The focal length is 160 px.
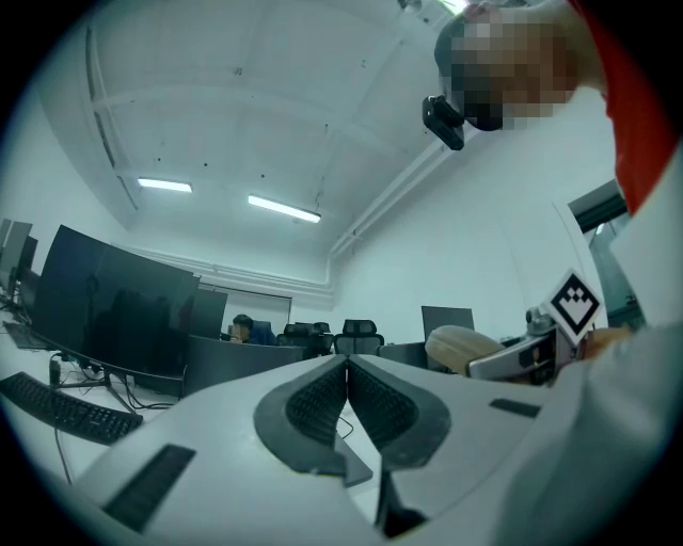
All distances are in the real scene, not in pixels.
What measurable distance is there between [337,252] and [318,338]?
1832mm

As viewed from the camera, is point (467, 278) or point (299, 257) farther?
point (299, 257)

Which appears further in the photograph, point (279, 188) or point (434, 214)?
point (279, 188)

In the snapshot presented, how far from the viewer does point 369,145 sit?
1.872 meters

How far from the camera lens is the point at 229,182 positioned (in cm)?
238.0

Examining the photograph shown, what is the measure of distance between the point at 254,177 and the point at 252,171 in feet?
0.433

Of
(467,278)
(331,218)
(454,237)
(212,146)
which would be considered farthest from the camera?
(331,218)

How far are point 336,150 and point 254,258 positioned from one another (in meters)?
2.688

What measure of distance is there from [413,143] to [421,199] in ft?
2.700

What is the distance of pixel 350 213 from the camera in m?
3.128

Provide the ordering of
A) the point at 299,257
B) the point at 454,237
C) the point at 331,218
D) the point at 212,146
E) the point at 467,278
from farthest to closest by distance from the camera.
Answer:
the point at 299,257, the point at 331,218, the point at 212,146, the point at 454,237, the point at 467,278

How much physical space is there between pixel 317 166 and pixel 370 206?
3.467 ft

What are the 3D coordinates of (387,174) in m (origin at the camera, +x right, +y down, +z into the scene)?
(0.726, -1.572, 2.290)

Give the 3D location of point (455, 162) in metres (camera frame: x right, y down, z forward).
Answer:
(1.392, -1.362, 1.518)

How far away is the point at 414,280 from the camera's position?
6.177 ft

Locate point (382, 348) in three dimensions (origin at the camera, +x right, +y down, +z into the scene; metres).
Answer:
(0.199, 0.376, 0.742)

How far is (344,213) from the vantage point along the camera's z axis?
3.150 m

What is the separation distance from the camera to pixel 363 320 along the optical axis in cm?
163.2

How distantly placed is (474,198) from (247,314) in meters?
4.213

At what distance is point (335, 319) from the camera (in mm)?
3523

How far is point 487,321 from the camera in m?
1.062

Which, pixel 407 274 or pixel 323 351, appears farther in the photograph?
pixel 323 351

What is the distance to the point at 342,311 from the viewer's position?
3.324m
